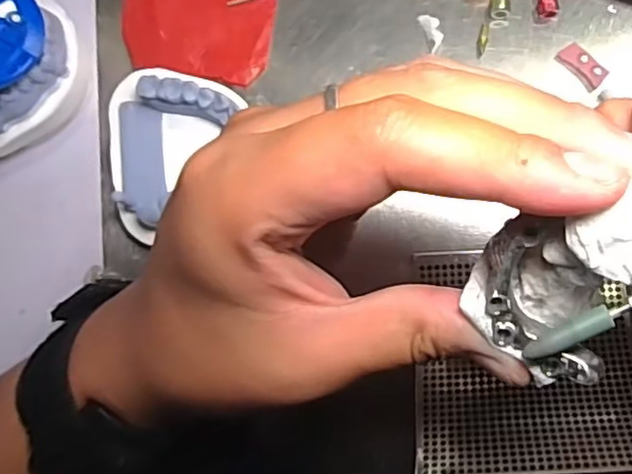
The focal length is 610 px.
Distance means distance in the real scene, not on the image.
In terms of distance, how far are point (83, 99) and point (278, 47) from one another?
96 millimetres

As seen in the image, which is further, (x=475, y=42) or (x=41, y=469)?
(x=475, y=42)

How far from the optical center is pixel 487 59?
0.960 ft

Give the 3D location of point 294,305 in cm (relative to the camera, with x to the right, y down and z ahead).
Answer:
(-0.4, 1.8, 16.5)

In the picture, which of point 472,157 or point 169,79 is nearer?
point 472,157

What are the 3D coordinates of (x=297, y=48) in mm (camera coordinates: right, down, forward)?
(-6, -91, 314)

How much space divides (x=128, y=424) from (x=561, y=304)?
14.2cm

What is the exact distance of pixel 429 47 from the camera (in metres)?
0.297

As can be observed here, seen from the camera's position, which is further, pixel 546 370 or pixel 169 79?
pixel 169 79

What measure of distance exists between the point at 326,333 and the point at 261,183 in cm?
4.7

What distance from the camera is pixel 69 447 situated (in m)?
0.217

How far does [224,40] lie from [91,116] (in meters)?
0.075

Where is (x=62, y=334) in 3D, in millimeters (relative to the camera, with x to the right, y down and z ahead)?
(-85, 35, 236)

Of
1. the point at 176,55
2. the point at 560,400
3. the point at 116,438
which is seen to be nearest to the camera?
the point at 116,438

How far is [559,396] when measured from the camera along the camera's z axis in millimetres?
249

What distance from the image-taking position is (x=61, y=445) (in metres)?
0.218

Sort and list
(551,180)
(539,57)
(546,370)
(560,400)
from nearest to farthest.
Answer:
1. (551,180)
2. (546,370)
3. (560,400)
4. (539,57)

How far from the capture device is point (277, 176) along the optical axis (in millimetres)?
140

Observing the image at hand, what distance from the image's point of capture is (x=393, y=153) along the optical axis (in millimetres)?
127

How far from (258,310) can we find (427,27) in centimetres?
19.1

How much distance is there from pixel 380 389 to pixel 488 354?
14.5 cm

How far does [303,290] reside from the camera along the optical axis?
16.4 cm

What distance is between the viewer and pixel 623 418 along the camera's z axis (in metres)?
0.232
